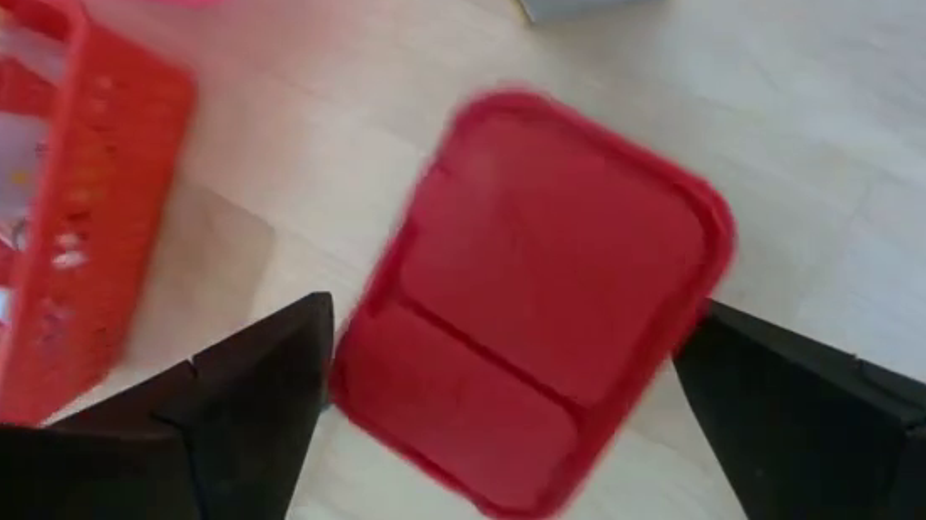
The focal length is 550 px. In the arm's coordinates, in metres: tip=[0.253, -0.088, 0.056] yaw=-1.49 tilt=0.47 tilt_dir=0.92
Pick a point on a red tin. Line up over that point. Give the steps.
Red tin: at (529, 300)
Going straight down, the gripper lands at: (500, 313)
Gap right in the picture ≈ 0.010 m
Gap up in the picture ≈ 0.007 m
Picture right, in the arm's axes = (cos(yaw), sin(yaw)) = (cos(-1.49), sin(-1.49)) = (0.081, -0.997)
Picture up, in the arm's axes = (-sin(yaw), cos(yaw)) = (0.997, 0.081)
Move = gap right · picture right + gap up · picture up = 0.010 · (0.081, -0.997) + 0.007 · (0.997, 0.081) = (0.008, -0.009) m
Target = tip + move = (0.253, -0.088) + (0.008, -0.009) = (0.261, -0.097) m
Length of the move = √(0.008² + (-0.009)²) = 0.012 m
Lined up before moving (within 0.02 m)? 0.012 < 0.02, so yes
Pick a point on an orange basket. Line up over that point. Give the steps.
Orange basket: at (64, 182)
Going straight down, the gripper lands at: (500, 313)
Gap right in the picture ≈ -0.126 m
Gap up in the picture ≈ 0.026 m
Picture right, in the arm's axes = (cos(yaw), sin(yaw)) = (cos(-1.49), sin(-1.49)) = (0.081, -0.997)
Picture up, in the arm's axes = (-sin(yaw), cos(yaw)) = (0.997, 0.081)
Move = gap right · picture right + gap up · picture up = -0.126 · (0.081, -0.997) + 0.026 · (0.997, 0.081) = (0.016, 0.128) m
Target = tip + move = (0.253, -0.088) + (0.016, 0.128) = (0.269, 0.040) m
Length of the move = √(0.016² + 0.128²) = 0.129 m
Lined up before moving (within 0.02 m)? 0.129 ≥ 0.02, so no
